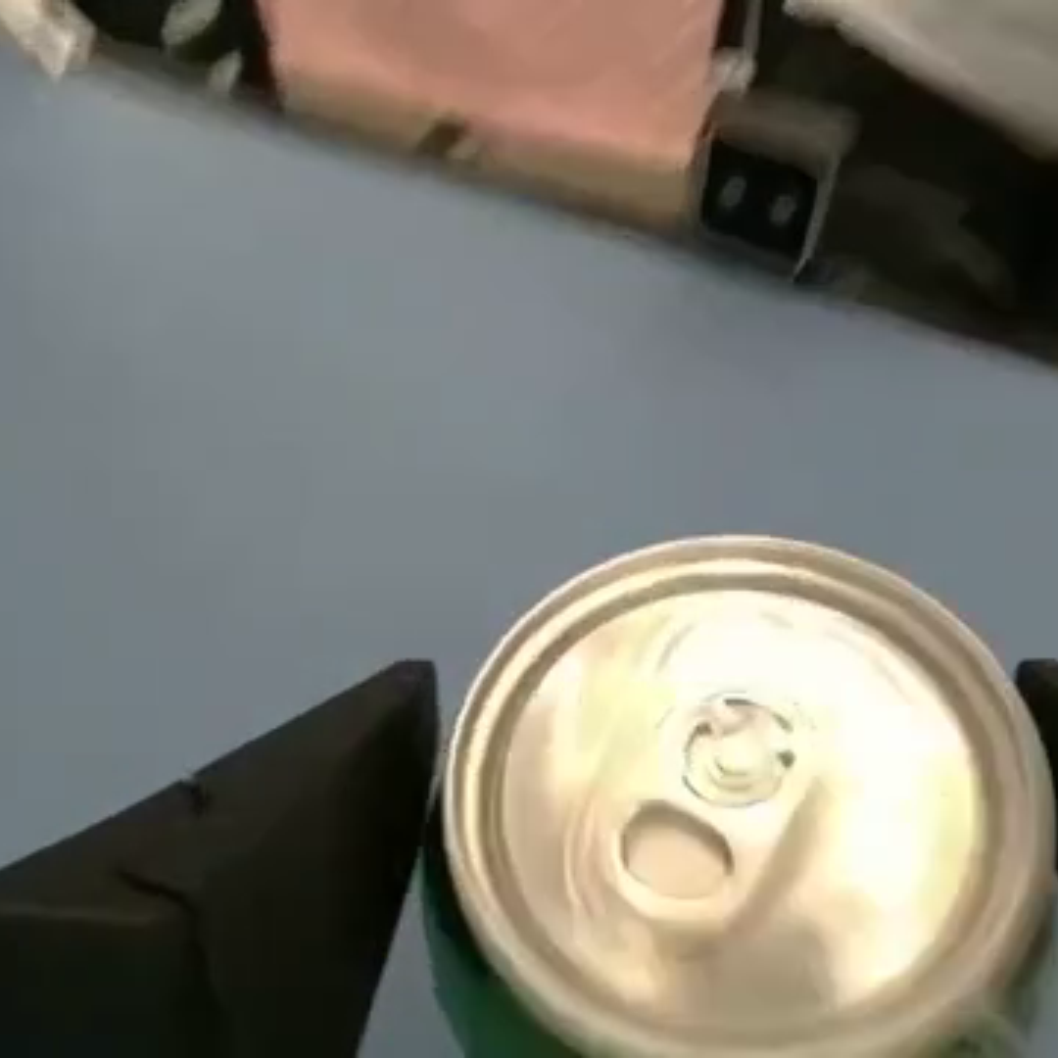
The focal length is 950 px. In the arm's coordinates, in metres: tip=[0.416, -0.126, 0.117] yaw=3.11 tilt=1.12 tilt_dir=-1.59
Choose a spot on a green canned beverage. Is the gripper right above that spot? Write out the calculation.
Green canned beverage: at (736, 880)
Where the gripper would land: (725, 702)
Gap right in the picture ≈ 0.000 m
Gap up in the picture ≈ -0.025 m
Picture right, in the arm's axes = (cos(yaw), sin(yaw)) = (cos(3.11), sin(3.11)) = (-1.000, 0.032)
Picture up, in the arm's axes = (-sin(yaw), cos(yaw)) = (-0.032, -1.000)
Move = gap right · picture right + gap up · picture up = 0.000 · (-1.000, 0.032) + (-0.025) · (-0.032, -1.000) = (0.001, 0.025) m
Target = tip + move = (0.416, -0.126) + (0.001, 0.025) = (0.417, -0.101) m
Length of the move = √(0.001² + 0.025²) = 0.025 m
Lined up (within 0.02 m)? 0.025 ≥ 0.02, so no
